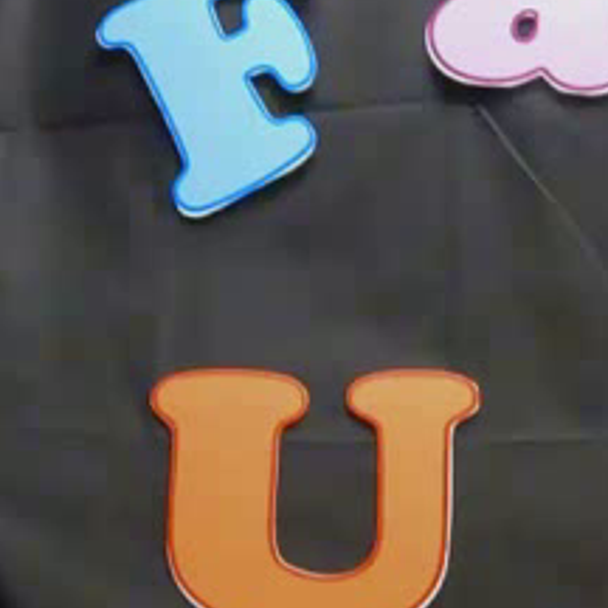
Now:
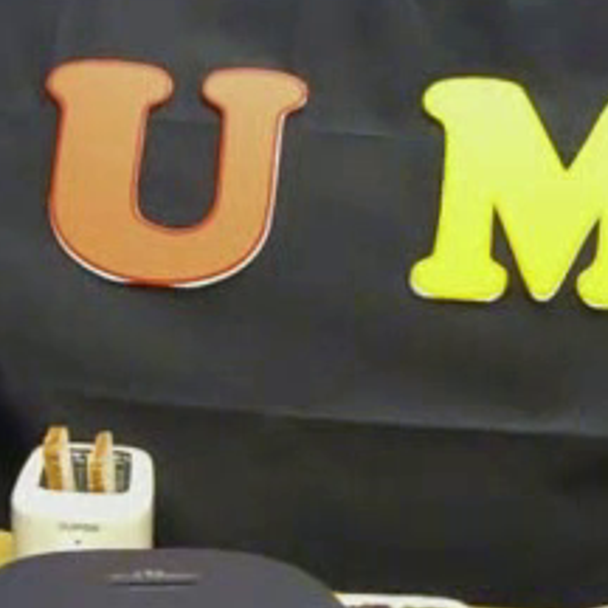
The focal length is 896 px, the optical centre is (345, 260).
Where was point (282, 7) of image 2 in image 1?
[436, 285]
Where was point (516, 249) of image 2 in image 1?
out of view
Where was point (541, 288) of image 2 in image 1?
out of view
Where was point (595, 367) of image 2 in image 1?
out of view
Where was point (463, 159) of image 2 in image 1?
out of view
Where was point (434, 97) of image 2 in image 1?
out of view
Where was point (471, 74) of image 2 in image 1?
out of view
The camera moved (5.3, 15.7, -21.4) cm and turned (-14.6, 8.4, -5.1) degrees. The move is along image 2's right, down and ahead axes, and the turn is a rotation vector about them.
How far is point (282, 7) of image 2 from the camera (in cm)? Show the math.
Match in image 1: (436, 285)
Lens distortion: too large to triangulate
Depth by eye ≈ 108.9 cm
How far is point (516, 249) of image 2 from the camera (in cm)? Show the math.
Match in image 1: out of view, so can't triangulate
Depth by eye ≈ 106.9 cm
